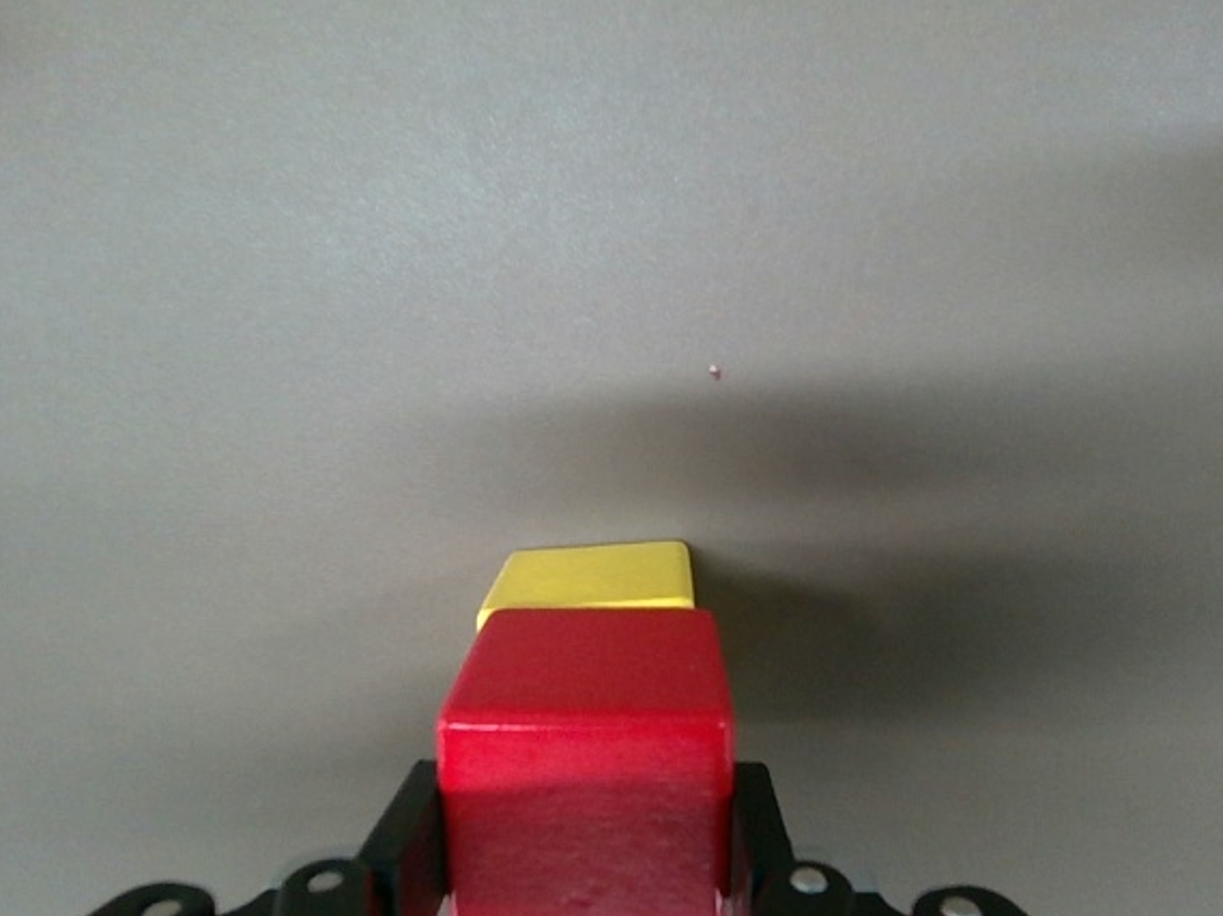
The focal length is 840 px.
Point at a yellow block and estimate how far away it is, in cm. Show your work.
Pixel: (587, 577)
Edges: (489, 591), (692, 569)
Apparent size = √((692 − 489)² + (591 − 569)²) = 204 px
True size ≈ 5.1 cm
Distance from the camera = focal length × true size ÷ apparent size = 840 × 5.1 ÷ 204 = 21.0 cm
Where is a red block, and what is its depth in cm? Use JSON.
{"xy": [587, 781], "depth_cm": 14.2}
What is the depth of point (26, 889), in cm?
25.8
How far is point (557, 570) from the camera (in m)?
0.215
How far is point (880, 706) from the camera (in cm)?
24.2
